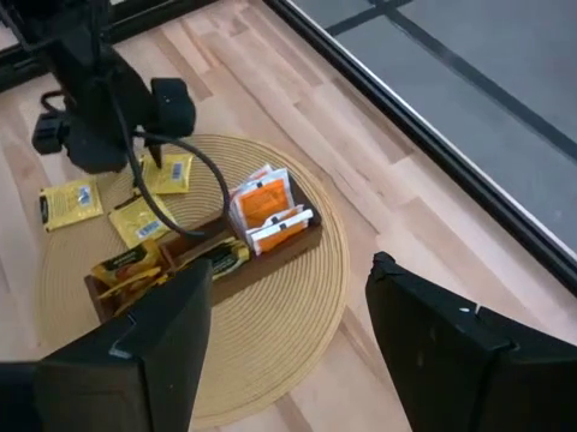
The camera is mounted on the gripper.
Query: Can you see whether point (551, 323) or point (254, 151) is farther from the camera?
Result: point (254, 151)
Query: Give me the range from the camera to point (75, 76). Answer in inches.
Result: 11.7 in
Query: Please report the distance between the lens and point (117, 258). Answer in inches.
Result: 14.6 in
